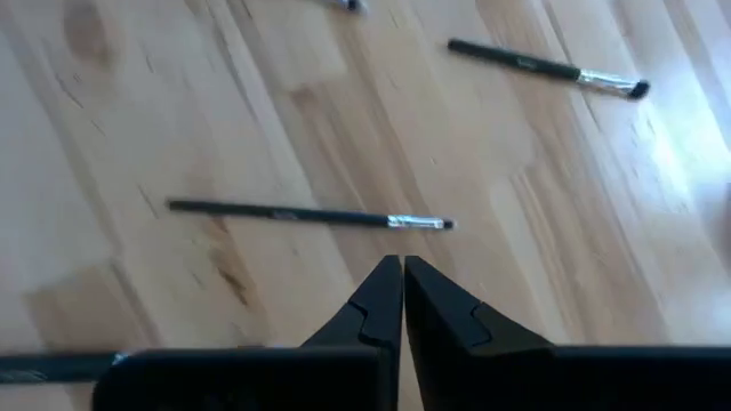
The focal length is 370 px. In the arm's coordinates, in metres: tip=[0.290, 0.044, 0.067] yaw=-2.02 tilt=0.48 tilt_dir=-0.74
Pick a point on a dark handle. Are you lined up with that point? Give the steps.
Dark handle: pixel (521, 62)
Where the gripper would land: (369, 258)
Offset right in the picture ≈ 0.091 m
Offset up in the picture ≈ 0.114 m
Picture right, in the arm's axes = (cos(yaw), sin(yaw)) = (cos(-2.02), sin(-2.02)) = (-0.434, -0.901)
Picture up, in the arm's axes = (-sin(yaw), cos(yaw)) = (0.901, -0.434)
Move = offset right × picture right + offset up × picture up = 0.091 × (-0.434, -0.901) + 0.114 × (0.901, -0.434) = (0.063, -0.131) m
Goal = tip + move = (0.290, 0.044) + (0.063, -0.131) = (0.353, -0.087) m
Distance to move = √(0.063² + (-0.131)²) = 0.145 m
Lined up (within 0.02 m)? 0.145 ≥ 0.02, so no
